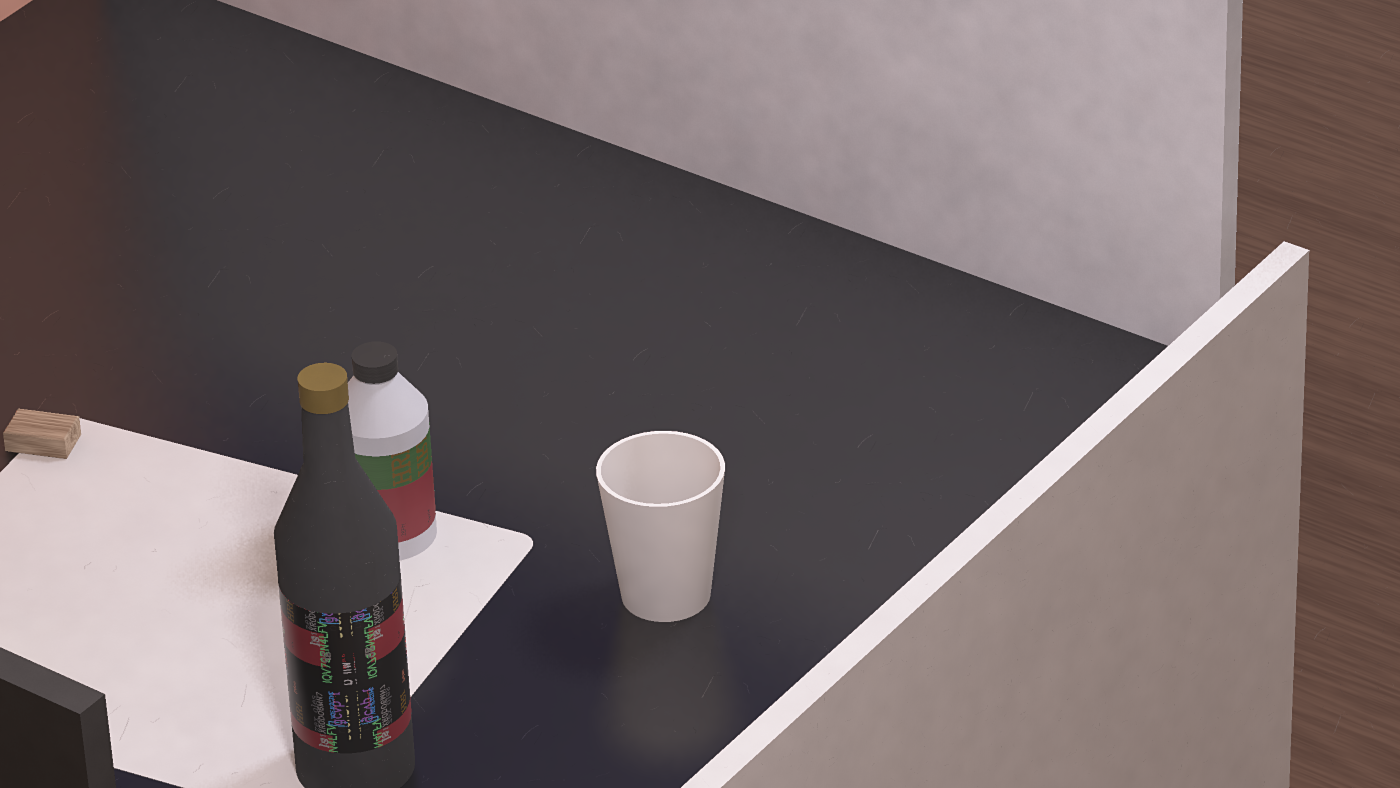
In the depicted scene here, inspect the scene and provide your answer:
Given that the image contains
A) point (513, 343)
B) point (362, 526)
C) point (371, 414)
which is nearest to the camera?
point (362, 526)

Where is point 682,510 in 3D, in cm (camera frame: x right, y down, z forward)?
(-1.1, 7.5, 361.9)

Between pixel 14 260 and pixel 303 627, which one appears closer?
pixel 303 627

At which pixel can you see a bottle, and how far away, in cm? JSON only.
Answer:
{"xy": [342, 606], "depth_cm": 345.0}

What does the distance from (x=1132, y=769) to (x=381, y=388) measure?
0.60m

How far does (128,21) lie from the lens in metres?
4.32

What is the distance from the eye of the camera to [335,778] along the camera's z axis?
3529 mm

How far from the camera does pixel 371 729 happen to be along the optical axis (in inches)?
138.15

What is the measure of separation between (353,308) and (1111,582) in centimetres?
60.9

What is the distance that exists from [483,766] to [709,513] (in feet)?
0.74

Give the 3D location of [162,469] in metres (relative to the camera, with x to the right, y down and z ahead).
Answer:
(-0.367, 0.052, 3.839)

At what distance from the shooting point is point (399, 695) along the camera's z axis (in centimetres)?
351.4

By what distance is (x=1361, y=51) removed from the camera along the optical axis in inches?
234.14

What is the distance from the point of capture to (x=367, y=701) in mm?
3496

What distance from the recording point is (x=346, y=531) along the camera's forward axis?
11.249ft

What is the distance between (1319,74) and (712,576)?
92.72 inches

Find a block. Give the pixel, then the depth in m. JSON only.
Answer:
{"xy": [42, 433], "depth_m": 3.849}

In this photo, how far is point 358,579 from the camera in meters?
3.44

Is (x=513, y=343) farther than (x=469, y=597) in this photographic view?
Yes
